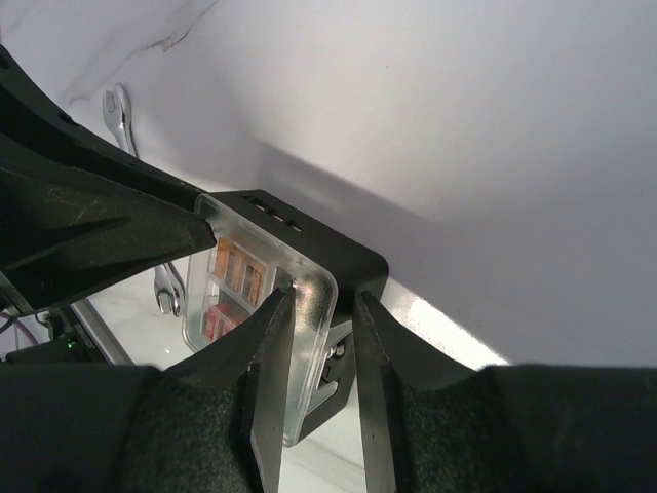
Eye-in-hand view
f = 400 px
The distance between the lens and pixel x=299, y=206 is 195 mm.
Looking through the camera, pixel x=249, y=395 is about 63 mm away.
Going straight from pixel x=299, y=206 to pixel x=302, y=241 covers 38 mm.
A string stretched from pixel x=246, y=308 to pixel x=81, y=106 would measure 282 mm.
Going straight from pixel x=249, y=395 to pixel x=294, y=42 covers 162 mm.
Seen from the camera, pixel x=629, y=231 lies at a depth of 116 mm.
